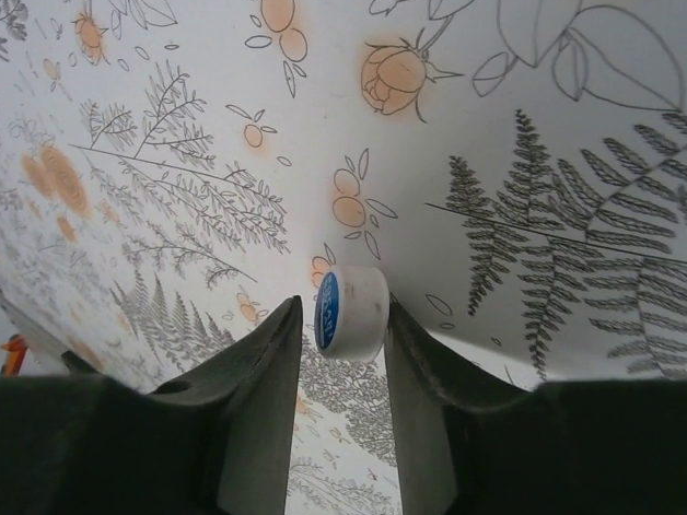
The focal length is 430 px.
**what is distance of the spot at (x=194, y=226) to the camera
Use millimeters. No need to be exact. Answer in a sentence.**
The estimated depth of the spot at (x=194, y=226) from the camera is 200 millimeters.

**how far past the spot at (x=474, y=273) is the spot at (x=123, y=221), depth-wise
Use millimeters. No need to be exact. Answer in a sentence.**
The spot at (x=123, y=221) is more remote from the camera than the spot at (x=474, y=273) by 121 millimeters.

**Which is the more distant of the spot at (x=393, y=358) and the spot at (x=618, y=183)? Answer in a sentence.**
Of the pair the spot at (x=393, y=358) and the spot at (x=618, y=183), the one farther out is the spot at (x=393, y=358).

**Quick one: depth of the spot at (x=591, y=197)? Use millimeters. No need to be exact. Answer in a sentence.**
The distance between the lens and the spot at (x=591, y=197) is 94 millimeters.

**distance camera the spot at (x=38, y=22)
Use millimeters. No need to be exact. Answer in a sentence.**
The camera is separated from the spot at (x=38, y=22) by 190 millimeters.

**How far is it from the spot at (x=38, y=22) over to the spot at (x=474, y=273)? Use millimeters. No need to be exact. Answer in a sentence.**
The estimated distance from the spot at (x=474, y=273) to the spot at (x=38, y=22) is 215 millimeters.

